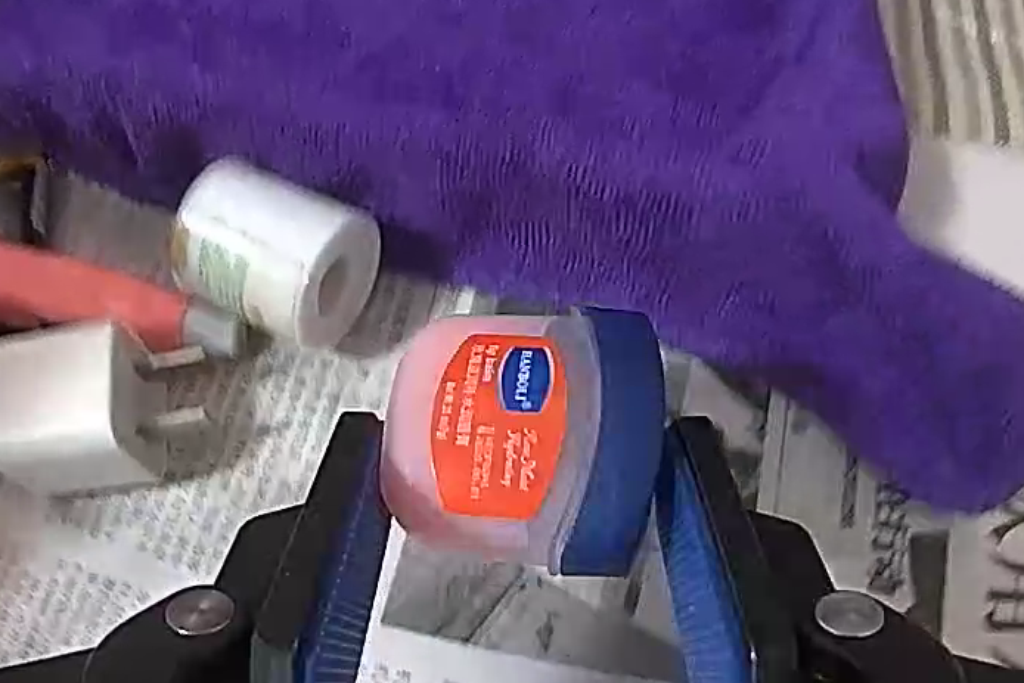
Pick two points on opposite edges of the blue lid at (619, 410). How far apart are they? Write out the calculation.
Actual size ~ 3.5 cm
Edges: (603, 576), (629, 311)
Apparent size = sqrt((629 - 603)**2 + (576 - 311)**2) = 266 px
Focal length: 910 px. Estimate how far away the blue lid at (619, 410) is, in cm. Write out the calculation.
Depth = focal length * actual size / apparent size = 910 * 3.5 / 266 = 12.0 cm
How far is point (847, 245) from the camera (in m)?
0.139
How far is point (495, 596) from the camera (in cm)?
14.6
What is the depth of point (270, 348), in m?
0.179
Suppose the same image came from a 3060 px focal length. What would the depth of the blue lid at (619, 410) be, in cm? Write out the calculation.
Depth = focal length * actual size / apparent size = 3060 * 3.5 / 266 = 40.3 cm
